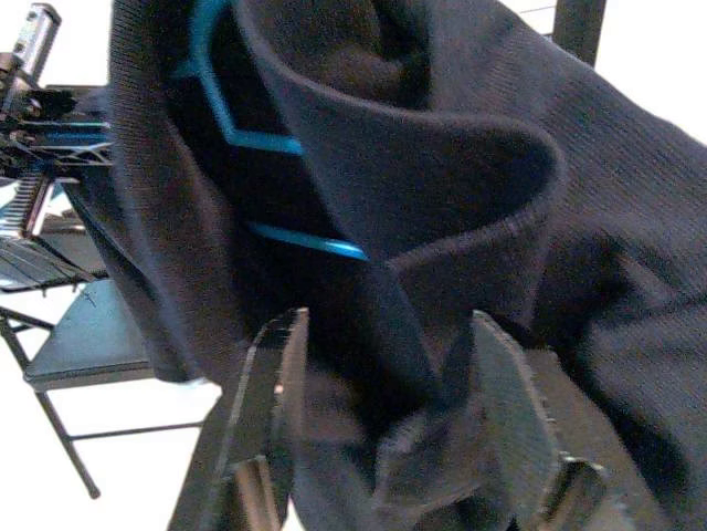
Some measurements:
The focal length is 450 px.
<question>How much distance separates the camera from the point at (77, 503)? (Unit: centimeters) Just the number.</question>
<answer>93.5</answer>
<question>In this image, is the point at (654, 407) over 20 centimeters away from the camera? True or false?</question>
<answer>false</answer>
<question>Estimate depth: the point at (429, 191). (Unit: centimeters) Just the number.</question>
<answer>9.3</answer>
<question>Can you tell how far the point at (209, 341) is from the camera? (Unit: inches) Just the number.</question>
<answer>4.7</answer>
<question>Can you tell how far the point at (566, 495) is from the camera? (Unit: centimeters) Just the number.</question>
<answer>6.5</answer>
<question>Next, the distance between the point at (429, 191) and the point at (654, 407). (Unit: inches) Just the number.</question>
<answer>2.7</answer>
